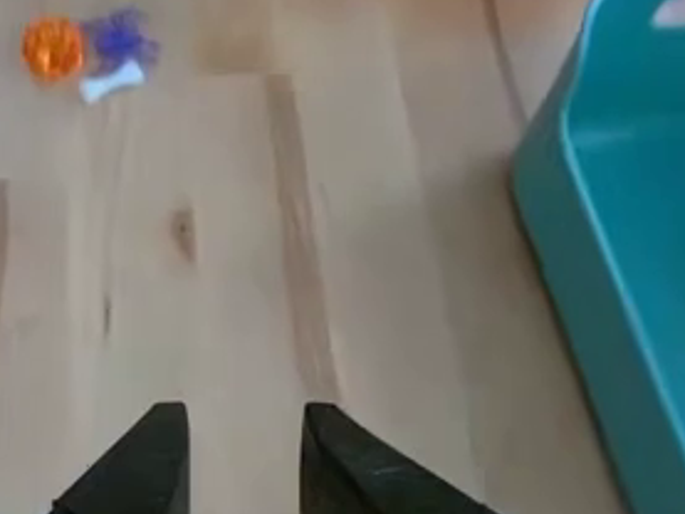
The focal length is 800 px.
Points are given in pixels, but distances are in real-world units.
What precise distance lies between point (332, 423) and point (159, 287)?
0.18 meters

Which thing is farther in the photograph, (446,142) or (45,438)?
(446,142)

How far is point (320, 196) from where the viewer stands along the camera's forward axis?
301mm

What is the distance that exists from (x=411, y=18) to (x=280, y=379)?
16.9cm

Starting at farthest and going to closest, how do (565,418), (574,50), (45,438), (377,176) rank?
(377,176)
(565,418)
(574,50)
(45,438)

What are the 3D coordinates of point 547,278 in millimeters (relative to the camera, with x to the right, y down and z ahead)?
(70, 8, 303)

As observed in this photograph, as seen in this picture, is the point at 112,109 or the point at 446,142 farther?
the point at 446,142

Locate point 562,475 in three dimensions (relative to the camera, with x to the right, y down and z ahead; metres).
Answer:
(0.072, 0.073, 0.281)

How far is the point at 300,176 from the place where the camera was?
30.2 cm

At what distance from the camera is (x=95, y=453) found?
237 mm

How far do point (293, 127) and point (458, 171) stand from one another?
0.07 meters

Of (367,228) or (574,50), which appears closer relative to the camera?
(574,50)

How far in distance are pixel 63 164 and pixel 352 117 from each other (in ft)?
0.37

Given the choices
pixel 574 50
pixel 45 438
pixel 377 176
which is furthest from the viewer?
pixel 377 176

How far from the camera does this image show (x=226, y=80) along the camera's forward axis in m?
0.31

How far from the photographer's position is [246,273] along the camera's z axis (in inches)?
10.98

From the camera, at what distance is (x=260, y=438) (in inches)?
10.06

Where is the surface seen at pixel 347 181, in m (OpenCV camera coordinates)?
(0.001, -0.028, 0.307)

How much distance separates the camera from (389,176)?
31.3 cm

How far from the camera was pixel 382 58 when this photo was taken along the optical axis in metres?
0.34

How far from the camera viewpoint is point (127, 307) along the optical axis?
0.26m

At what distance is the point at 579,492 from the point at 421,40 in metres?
0.18

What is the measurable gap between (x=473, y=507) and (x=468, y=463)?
202 mm
